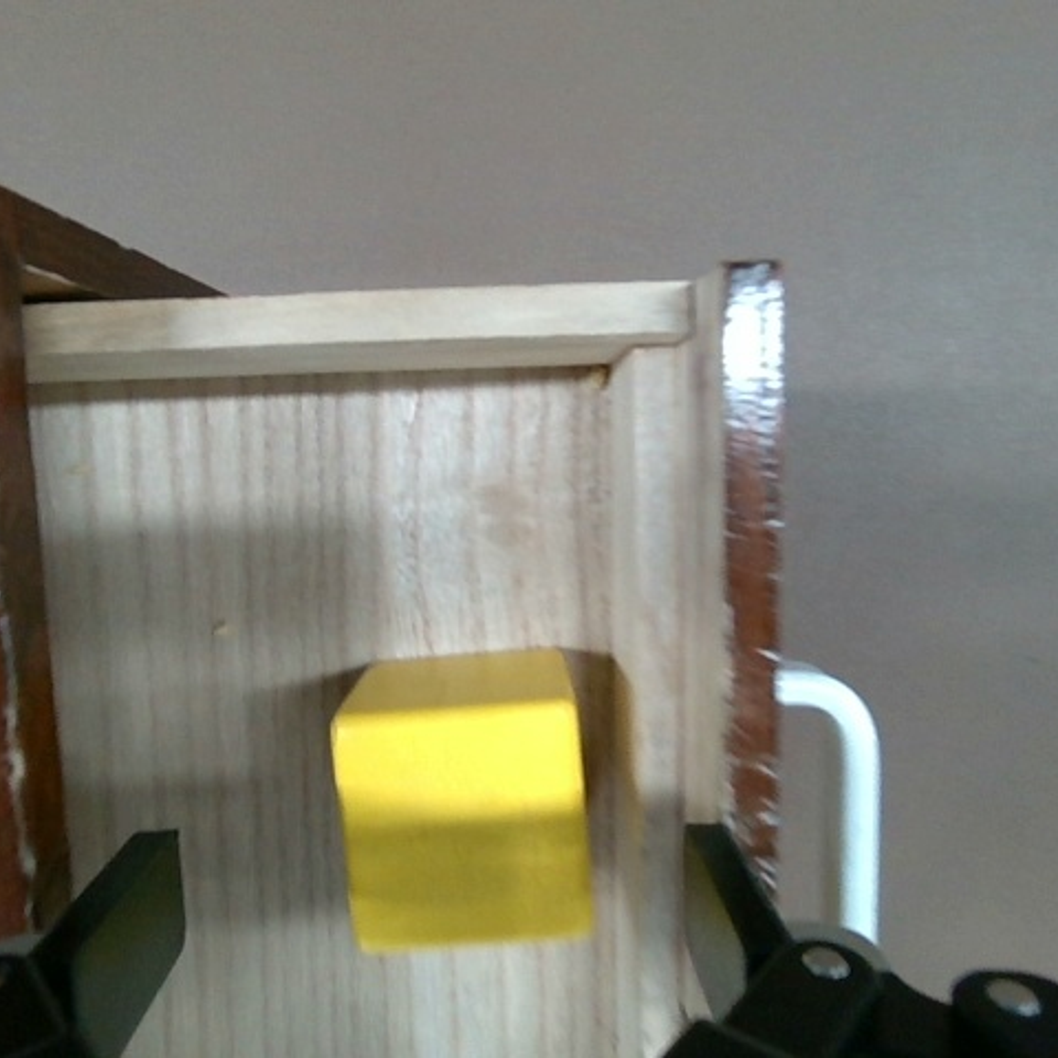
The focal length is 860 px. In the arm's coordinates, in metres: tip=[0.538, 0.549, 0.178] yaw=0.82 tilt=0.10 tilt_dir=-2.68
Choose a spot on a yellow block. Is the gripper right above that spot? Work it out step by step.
Yellow block: pixel (457, 754)
Where the gripper would land: (434, 842)
Gap right in the picture ~ 0.006 m
Gap up in the picture ~ 0.020 m
Picture right, in the arm's axes = (cos(yaw), sin(yaw)) = (cos(0.82), sin(0.82)) = (0.682, 0.731)
Picture up, in the arm's axes = (-sin(yaw), cos(yaw)) = (-0.731, 0.682)
Move = gap right * picture right + gap up * picture up = 0.006 * (0.682, 0.731) + 0.020 * (-0.731, 0.682) = (-0.011, 0.018) m
Goal = tip + move = (0.538, 0.549) + (-0.011, 0.018) = (0.527, 0.567) m
Length of the move = sqrt((-0.011)**2 + 0.018**2) = 0.021 m
Lined up (within 0.02 m)? 0.021 >= 0.02, so no
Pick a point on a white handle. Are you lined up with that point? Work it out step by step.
White handle: pixel (805, 688)
Where the gripper would land: (434, 842)
Gap right in the picture ~ 0.076 m
Gap up in the picture ~ 0.024 m
Picture right, in the arm's axes = (cos(yaw), sin(yaw)) = (cos(0.82), sin(0.82)) = (0.682, 0.731)
Picture up, in the arm's axes = (-sin(yaw), cos(yaw)) = (-0.731, 0.682)
Move = gap right * picture right + gap up * picture up = 0.076 * (0.682, 0.731) + 0.024 * (-0.731, 0.682) = (0.034, 0.072) m
Goal = tip + move = (0.538, 0.549) + (0.034, 0.072) = (0.572, 0.621) m
Length of the move = sqrt(0.034**2 + 0.072**2) = 0.080 m
Lined up (within 0.02 m)? 0.080 >= 0.02, so no
